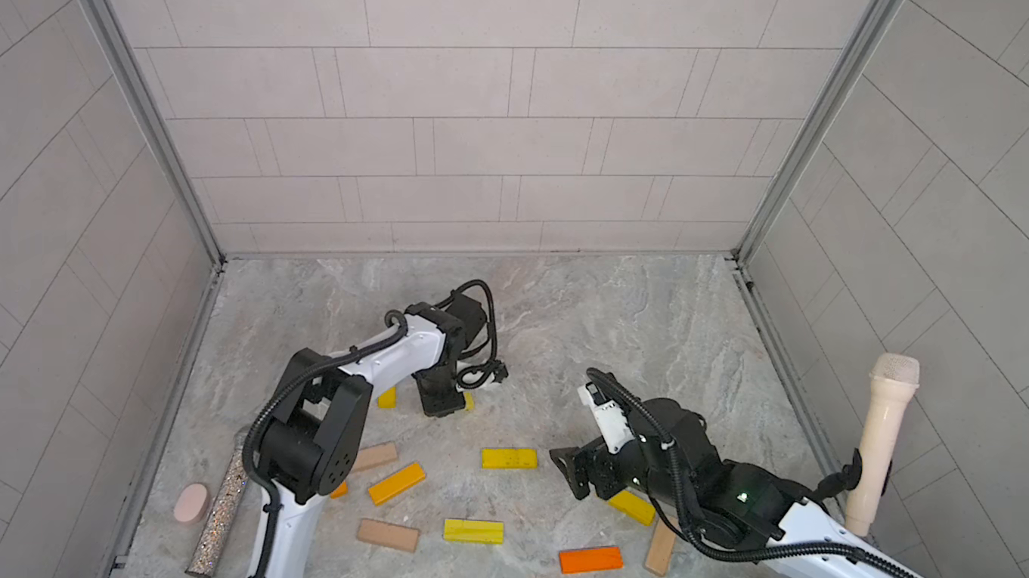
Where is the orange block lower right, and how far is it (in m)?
(580, 559), 0.827 m
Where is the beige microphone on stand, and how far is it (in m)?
(894, 378), 0.661 m
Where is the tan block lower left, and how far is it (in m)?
(373, 532), 0.852 m
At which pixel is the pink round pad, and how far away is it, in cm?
(190, 504), 85.9 cm
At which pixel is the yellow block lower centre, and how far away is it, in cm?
(469, 532), 84.5 cm
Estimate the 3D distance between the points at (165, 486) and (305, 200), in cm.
58.9
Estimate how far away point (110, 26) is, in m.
0.85
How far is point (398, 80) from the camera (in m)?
0.96
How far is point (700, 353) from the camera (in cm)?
106.9
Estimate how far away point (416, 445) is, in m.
0.95
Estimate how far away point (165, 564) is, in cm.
81.3
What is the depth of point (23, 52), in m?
0.72
